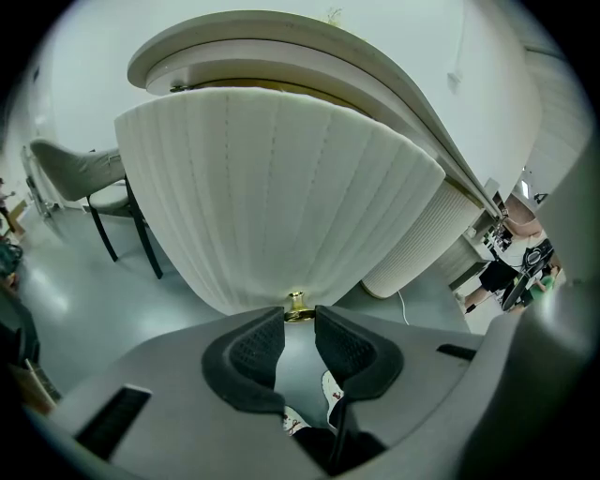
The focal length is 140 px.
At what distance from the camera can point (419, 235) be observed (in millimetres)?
531

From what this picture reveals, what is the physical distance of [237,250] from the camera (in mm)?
79

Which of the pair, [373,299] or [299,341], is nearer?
[299,341]

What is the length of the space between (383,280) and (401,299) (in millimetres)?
334

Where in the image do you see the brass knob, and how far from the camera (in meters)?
(297, 302), 0.102 meters

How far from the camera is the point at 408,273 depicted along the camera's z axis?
0.628 meters

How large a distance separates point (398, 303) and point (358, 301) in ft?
1.116

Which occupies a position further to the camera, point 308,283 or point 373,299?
point 373,299

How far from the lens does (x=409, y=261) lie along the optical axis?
0.594 meters

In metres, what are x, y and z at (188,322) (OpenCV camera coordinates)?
(-0.514, 0.397, 0.505)

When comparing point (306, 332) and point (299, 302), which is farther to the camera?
point (306, 332)

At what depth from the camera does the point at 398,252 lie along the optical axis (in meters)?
0.627

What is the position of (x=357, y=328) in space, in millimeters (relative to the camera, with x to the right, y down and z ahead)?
(28, 44, 59)

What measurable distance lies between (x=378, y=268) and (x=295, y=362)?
2.097 feet

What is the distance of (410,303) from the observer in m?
0.835

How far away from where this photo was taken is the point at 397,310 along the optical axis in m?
0.772

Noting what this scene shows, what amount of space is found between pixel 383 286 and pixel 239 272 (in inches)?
34.73

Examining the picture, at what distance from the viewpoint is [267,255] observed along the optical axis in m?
0.083
